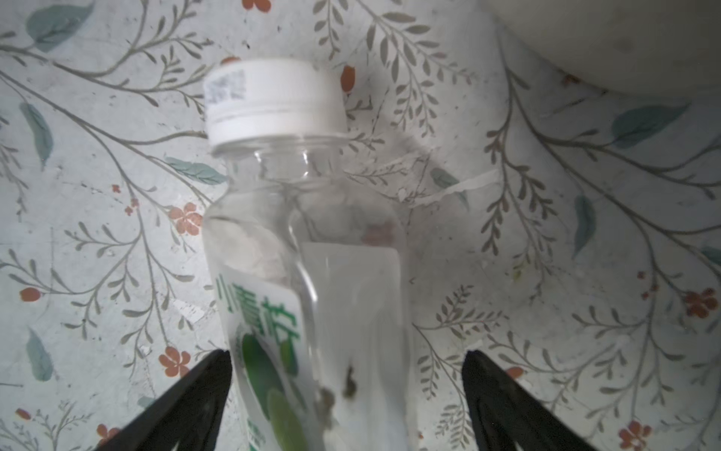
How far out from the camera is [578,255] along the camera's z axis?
11.9 centimetres

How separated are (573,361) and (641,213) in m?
0.07

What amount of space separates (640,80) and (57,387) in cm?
29.8

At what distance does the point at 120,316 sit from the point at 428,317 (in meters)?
0.15

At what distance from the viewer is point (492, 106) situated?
0.352ft

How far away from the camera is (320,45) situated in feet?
0.34

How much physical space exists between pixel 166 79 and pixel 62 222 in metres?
0.08

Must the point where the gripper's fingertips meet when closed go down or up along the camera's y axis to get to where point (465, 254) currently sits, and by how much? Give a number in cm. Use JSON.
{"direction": "up", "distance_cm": 3.5}

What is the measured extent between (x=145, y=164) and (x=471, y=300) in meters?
0.16

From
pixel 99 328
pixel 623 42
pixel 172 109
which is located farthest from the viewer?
pixel 99 328

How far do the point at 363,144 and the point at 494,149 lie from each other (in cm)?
5.8

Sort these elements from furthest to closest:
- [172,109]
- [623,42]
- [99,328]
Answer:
[99,328] → [172,109] → [623,42]

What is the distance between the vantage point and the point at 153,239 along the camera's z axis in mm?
121

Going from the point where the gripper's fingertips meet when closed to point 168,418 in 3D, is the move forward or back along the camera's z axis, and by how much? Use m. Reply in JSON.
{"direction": "back", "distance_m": 0.030}

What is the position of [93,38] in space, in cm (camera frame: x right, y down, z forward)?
(-10.5, -7.1, 10.5)

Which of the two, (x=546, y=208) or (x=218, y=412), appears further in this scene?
(x=546, y=208)

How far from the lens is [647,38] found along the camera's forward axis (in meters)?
0.07

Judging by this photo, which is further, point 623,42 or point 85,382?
point 85,382

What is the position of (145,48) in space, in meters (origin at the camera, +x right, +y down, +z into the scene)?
(-0.084, -0.067, 0.105)

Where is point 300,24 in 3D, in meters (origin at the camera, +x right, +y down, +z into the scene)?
(-0.019, -0.074, 0.103)

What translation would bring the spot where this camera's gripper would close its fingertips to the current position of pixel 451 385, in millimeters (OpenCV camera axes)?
(56, 31, 39)

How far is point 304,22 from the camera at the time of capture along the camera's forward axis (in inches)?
4.04

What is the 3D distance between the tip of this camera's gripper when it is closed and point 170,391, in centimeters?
5.4

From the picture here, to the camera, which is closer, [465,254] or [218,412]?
[218,412]

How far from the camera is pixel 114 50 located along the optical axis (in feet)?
0.35

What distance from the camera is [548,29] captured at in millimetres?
88

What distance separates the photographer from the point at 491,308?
0.12 metres
